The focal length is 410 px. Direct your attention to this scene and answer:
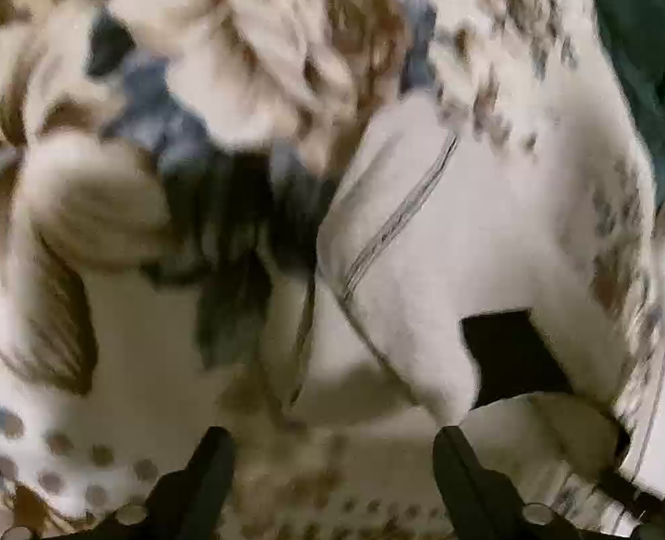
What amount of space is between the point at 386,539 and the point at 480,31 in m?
0.38

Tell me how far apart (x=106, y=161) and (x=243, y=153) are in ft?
0.20

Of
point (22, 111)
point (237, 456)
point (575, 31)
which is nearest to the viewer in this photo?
point (22, 111)

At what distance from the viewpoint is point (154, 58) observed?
150 millimetres

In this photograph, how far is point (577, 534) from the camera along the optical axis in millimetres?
62

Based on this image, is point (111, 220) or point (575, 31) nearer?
point (111, 220)

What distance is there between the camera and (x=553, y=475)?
0.34 meters

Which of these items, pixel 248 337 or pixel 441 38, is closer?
pixel 248 337

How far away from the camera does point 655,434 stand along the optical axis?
0.55 metres

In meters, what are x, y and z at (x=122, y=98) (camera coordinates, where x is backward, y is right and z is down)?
(-0.144, -0.085, -0.073)

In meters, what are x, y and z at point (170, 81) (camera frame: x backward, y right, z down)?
(-0.155, -0.068, -0.083)

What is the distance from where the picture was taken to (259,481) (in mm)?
173

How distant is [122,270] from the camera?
5.74 inches

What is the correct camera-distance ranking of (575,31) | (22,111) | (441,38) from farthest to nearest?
1. (575,31)
2. (441,38)
3. (22,111)

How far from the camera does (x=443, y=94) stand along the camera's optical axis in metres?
0.26

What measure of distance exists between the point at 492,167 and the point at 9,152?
0.29 m

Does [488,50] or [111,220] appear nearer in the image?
[111,220]

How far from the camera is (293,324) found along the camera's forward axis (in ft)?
0.62

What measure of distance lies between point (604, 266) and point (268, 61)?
0.40 metres

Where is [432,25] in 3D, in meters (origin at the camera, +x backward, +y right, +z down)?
(-0.255, 0.071, -0.178)

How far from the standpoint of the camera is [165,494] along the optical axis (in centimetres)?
7.6

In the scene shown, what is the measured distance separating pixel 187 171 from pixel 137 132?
0.090 ft

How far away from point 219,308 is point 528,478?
1.043ft
